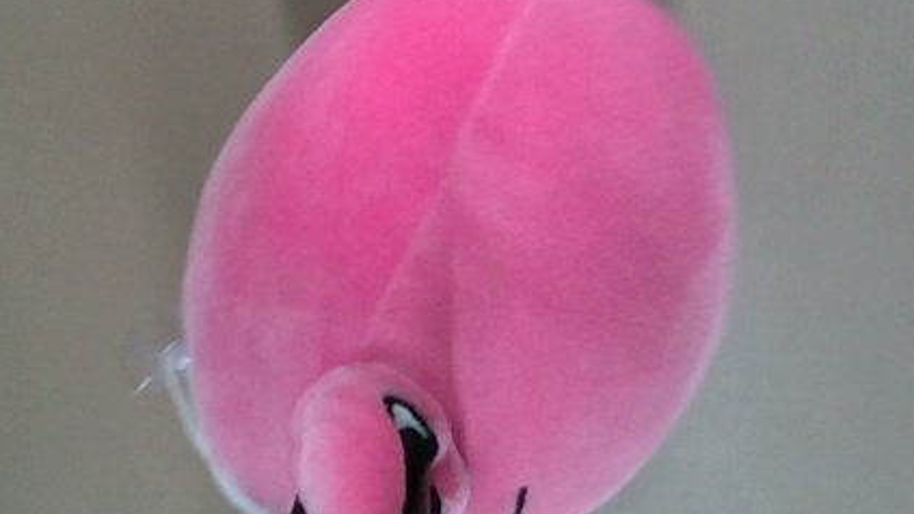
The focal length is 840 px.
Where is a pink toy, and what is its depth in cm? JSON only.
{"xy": [465, 219], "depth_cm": 15.9}
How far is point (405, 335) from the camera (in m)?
0.15
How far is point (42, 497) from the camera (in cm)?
54.6
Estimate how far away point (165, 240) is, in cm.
42.3
